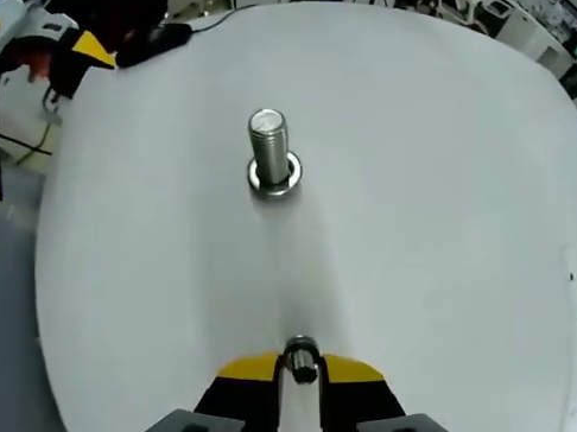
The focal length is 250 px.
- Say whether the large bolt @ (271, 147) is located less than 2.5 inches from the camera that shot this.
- No.
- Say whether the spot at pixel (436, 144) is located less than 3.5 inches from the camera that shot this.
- No.
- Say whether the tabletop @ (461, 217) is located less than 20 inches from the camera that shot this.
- Yes.
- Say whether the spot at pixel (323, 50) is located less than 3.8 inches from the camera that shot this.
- No.
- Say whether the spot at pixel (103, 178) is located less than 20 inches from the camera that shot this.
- Yes.
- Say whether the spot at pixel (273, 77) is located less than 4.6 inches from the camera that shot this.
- No.
